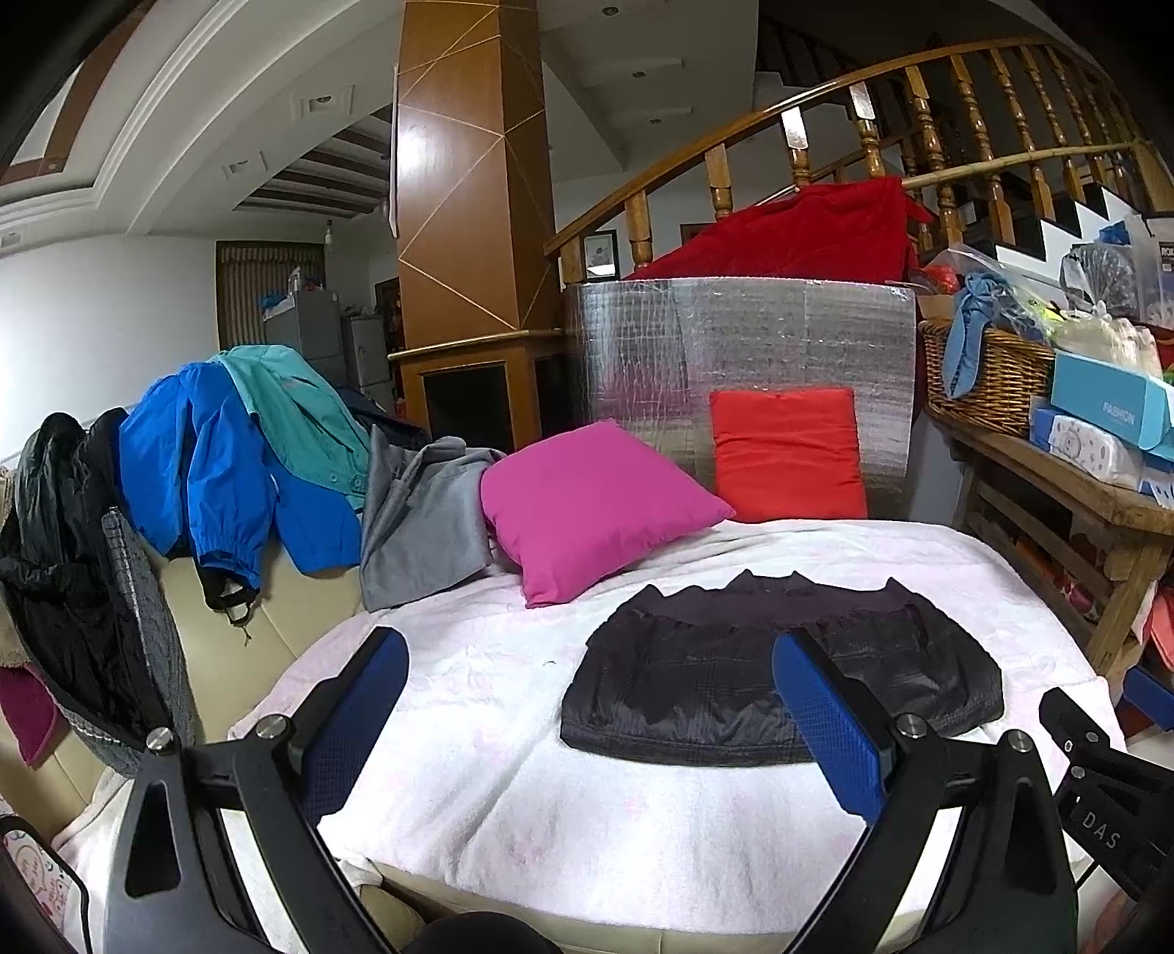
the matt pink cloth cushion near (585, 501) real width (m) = 0.379
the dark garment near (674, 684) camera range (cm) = 46.4
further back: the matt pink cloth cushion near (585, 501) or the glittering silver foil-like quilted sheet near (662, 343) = glittering silver foil-like quilted sheet
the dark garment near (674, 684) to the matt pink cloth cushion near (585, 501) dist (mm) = 424
